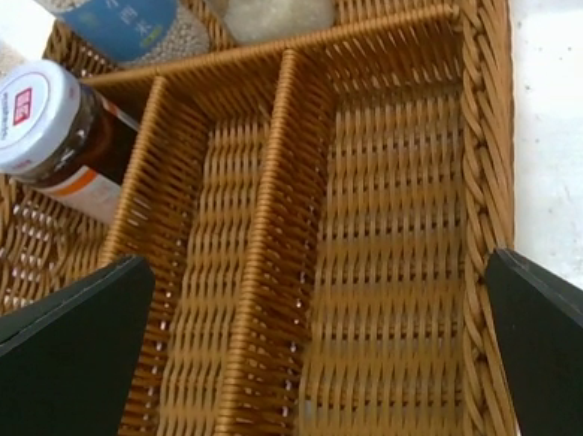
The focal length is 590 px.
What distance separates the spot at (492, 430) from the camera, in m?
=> 0.183 metres, roughly.
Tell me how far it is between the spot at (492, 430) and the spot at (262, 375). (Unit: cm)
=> They're about 9.9 centimetres apart.
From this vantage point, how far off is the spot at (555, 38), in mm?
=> Its depth is about 286 millimetres.
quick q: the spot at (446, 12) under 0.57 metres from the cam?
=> yep
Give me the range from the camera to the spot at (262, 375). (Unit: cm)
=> Depth: 24.7 centimetres.
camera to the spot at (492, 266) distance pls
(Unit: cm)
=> Approximately 14.1 centimetres.
